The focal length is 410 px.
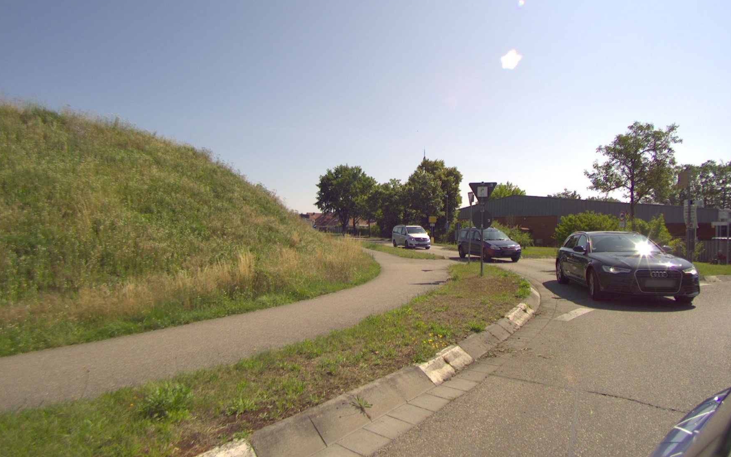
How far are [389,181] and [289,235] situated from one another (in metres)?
61.3

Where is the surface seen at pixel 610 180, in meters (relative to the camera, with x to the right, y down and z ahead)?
(10.27, -1.92, 17.44)

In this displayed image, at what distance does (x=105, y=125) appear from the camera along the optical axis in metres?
13.3

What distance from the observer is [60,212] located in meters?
8.56

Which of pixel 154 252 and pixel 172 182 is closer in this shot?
pixel 154 252

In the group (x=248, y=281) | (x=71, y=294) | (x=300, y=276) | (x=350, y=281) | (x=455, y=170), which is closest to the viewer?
(x=71, y=294)

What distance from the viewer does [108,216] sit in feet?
29.3

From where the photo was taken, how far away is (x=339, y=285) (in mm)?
10743

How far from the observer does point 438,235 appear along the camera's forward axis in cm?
5741

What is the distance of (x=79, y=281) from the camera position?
7.26m

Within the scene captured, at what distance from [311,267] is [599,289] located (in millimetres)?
6568

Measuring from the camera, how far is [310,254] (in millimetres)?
13503

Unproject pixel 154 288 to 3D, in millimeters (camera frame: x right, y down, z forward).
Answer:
(-3850, 1062, 7439)

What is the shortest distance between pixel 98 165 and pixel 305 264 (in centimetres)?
608

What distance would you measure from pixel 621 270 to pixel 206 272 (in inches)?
324

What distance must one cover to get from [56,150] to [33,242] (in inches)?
139

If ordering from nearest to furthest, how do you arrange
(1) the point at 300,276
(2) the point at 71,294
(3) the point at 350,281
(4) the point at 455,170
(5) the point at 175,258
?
(2) the point at 71,294 → (5) the point at 175,258 → (1) the point at 300,276 → (3) the point at 350,281 → (4) the point at 455,170

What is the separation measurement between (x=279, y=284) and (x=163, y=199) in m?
4.44

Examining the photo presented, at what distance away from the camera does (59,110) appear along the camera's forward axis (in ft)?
39.4

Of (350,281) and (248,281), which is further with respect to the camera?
(350,281)

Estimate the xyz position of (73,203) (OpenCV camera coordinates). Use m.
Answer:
(-6.51, -0.54, 9.03)

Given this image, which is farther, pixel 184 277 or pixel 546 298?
pixel 546 298

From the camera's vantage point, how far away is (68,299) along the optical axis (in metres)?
6.78
